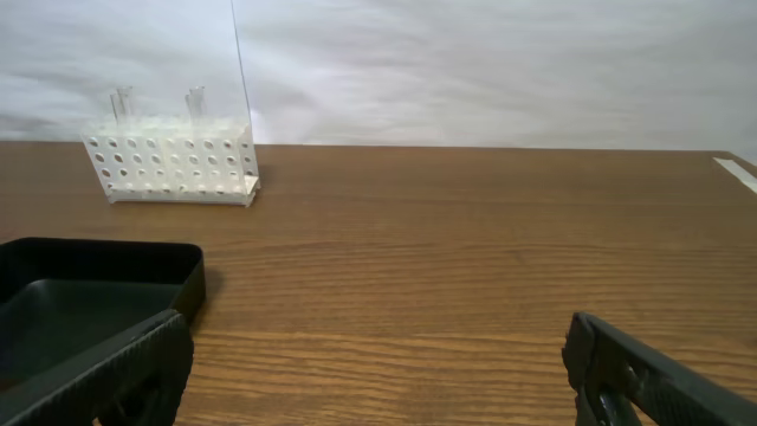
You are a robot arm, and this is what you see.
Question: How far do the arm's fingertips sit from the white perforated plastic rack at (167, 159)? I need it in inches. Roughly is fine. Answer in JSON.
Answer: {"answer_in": 17}

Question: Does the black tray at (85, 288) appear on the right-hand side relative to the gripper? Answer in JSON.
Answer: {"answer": false}

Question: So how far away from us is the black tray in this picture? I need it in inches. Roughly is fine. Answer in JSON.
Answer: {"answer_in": 14}

